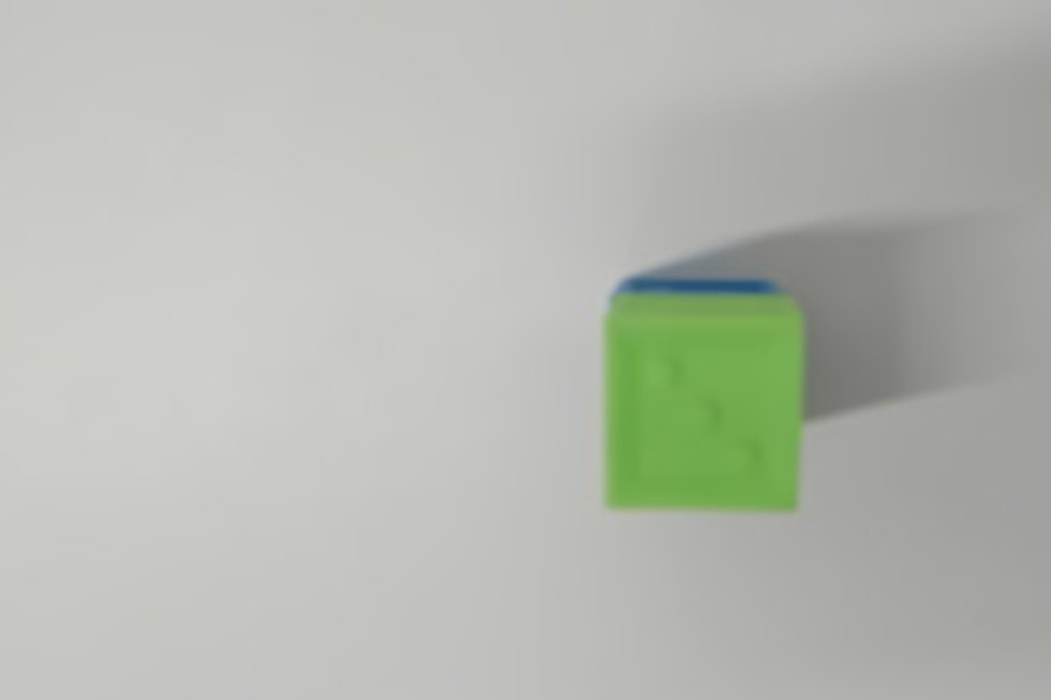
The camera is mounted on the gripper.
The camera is 16.5 inches above the tabletop.
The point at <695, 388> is 4.1 inches above the tabletop.
